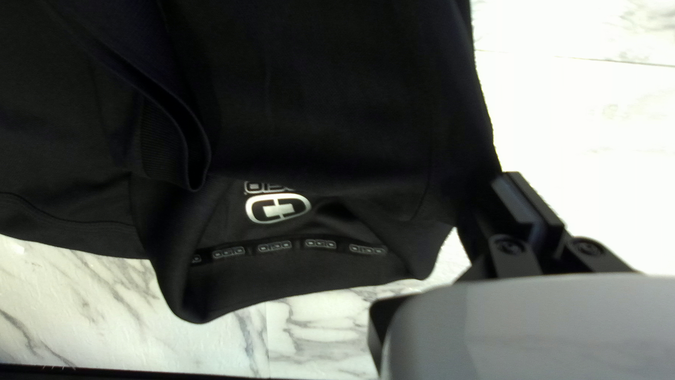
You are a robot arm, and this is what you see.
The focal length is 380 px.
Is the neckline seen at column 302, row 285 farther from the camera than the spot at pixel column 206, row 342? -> No.
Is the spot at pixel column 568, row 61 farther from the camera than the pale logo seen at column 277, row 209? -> No.
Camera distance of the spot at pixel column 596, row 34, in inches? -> 6.7in.
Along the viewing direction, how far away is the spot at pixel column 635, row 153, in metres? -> 0.207m.
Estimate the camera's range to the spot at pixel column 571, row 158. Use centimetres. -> 21.0cm.
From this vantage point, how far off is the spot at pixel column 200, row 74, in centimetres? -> 16.3cm.
